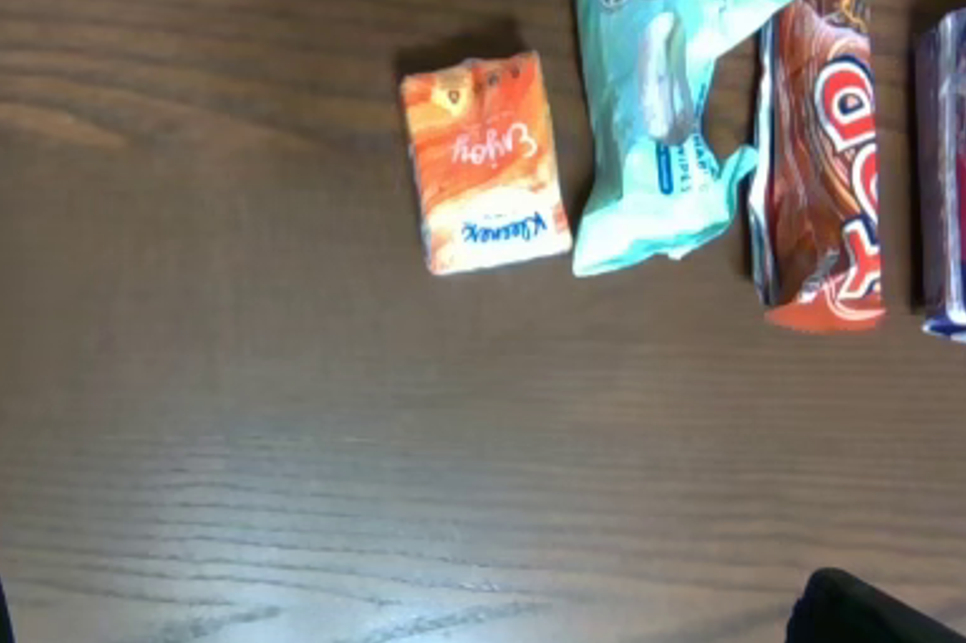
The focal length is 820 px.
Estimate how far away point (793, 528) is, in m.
0.335
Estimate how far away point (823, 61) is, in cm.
29.6
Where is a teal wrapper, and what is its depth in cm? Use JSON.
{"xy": [679, 1], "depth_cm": 28.4}
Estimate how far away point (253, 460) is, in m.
0.324
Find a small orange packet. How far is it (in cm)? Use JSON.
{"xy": [472, 102], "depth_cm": 29.5}
